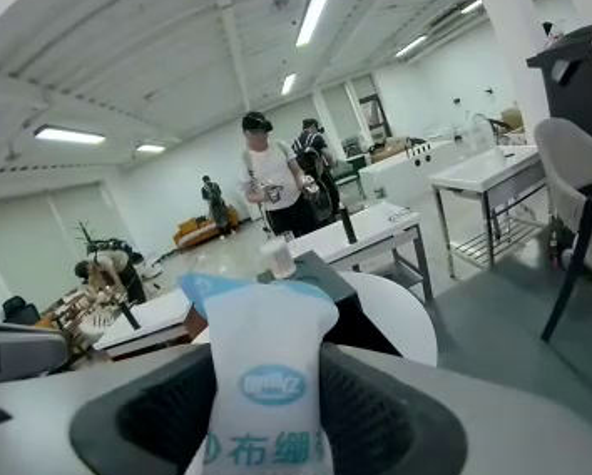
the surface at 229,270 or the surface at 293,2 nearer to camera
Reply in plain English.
Between the surface at 229,270 and the surface at 293,2, the one closer to the camera is the surface at 293,2.
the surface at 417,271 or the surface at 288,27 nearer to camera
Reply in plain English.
Between the surface at 417,271 and the surface at 288,27, the one closer to the camera is the surface at 417,271.
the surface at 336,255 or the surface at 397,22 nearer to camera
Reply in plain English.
Between the surface at 336,255 and the surface at 397,22, the one closer to the camera is the surface at 336,255.
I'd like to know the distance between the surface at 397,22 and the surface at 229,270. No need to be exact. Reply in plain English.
Measured in 3D, the distance from the surface at 397,22 to the surface at 229,270 is 6.0 meters.
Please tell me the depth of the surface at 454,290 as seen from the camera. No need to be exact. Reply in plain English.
The distance from the camera to the surface at 454,290 is 1.4 meters.
